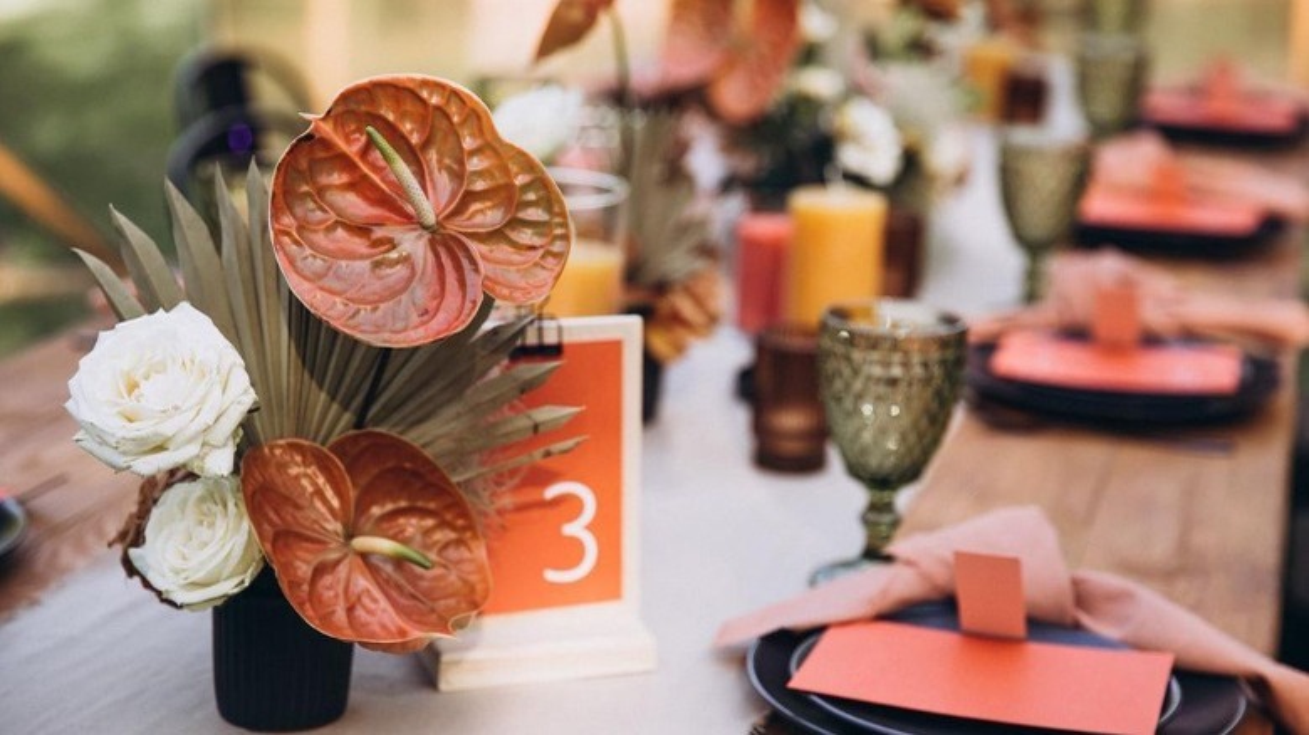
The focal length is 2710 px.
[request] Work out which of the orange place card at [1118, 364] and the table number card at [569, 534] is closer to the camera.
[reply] table number card
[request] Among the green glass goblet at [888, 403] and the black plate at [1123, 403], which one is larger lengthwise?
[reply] black plate
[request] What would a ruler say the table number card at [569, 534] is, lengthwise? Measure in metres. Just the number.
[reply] 0.23
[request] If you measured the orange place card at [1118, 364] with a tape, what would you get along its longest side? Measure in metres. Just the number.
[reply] 0.21
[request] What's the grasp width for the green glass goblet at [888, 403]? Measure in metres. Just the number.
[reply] 0.08
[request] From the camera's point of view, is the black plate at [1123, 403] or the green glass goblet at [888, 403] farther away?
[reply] black plate
